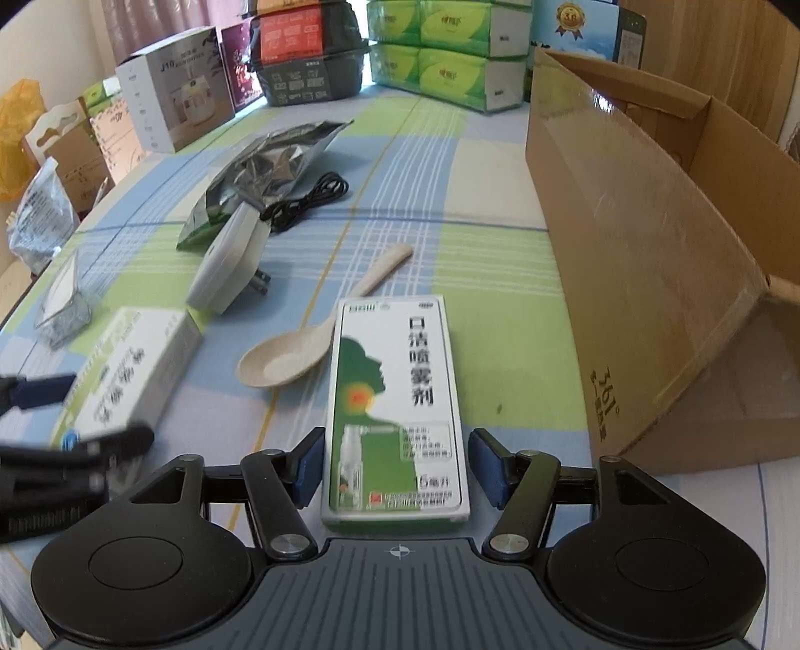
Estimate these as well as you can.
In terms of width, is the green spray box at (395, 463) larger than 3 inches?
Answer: no
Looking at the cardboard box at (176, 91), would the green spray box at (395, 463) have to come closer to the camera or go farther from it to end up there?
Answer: farther
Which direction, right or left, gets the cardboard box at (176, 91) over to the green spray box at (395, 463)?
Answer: right
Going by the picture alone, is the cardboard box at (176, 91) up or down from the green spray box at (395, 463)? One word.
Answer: up
